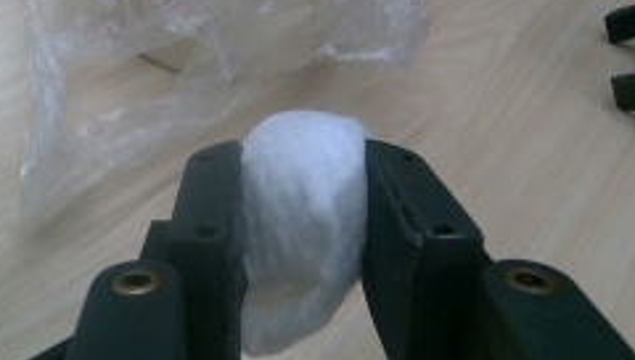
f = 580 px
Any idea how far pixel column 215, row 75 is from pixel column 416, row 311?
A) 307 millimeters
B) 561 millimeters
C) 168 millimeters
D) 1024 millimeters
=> C
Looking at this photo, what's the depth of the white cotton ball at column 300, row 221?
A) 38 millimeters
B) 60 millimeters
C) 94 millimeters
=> C
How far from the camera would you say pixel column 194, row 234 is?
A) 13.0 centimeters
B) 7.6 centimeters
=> B
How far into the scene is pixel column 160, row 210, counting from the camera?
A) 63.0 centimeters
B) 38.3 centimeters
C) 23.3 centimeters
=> C
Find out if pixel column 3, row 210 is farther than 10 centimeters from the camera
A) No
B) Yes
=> B
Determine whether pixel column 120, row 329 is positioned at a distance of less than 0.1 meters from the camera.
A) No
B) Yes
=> B
